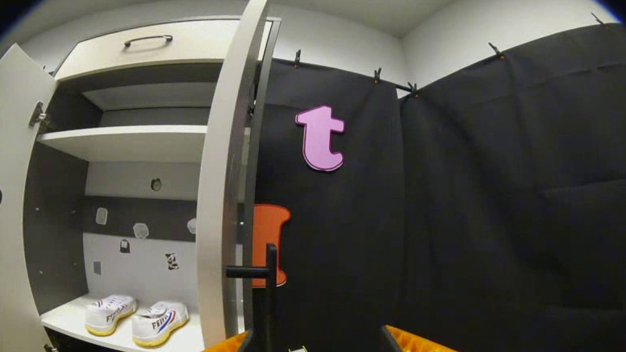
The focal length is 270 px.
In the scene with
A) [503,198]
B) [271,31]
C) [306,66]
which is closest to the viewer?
[271,31]

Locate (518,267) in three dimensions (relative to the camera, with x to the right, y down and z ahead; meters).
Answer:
(0.547, 0.248, 0.479)

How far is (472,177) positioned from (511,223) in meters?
0.210

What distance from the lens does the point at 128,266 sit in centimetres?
52.3

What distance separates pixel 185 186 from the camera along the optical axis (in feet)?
2.026

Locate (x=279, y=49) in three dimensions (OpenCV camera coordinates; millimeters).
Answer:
(-154, -683, 1076)

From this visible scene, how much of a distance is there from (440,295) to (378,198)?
1.387 feet

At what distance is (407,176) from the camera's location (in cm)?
89.7

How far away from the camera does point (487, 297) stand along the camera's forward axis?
52.6cm

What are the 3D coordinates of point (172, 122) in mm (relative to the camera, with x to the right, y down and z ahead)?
(-390, -182, 635)

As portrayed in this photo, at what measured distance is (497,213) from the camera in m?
0.585

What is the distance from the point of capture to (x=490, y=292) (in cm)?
52.6

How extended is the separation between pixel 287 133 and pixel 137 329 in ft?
2.324

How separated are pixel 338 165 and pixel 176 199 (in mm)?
491

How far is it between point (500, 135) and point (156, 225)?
1.003 metres

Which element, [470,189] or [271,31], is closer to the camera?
[271,31]

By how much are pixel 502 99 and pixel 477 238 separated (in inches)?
19.53

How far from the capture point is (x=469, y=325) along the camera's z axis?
1.760 feet

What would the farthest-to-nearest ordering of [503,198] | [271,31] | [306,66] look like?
[306,66], [503,198], [271,31]

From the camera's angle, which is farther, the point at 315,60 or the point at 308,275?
the point at 315,60

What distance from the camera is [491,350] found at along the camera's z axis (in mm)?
429

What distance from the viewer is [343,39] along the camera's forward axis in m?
1.235

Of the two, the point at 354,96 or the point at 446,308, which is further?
the point at 354,96
